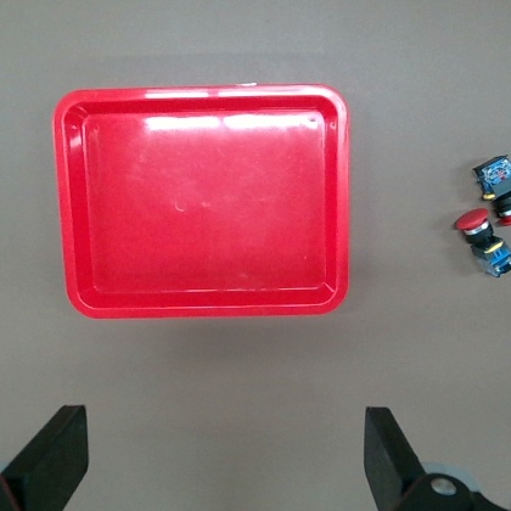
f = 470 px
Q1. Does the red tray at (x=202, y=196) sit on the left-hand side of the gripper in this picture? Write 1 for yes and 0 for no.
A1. 1

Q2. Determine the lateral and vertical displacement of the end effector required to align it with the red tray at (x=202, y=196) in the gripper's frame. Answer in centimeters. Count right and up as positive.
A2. [-5.5, 7.7]

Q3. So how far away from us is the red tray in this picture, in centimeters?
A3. 56.4

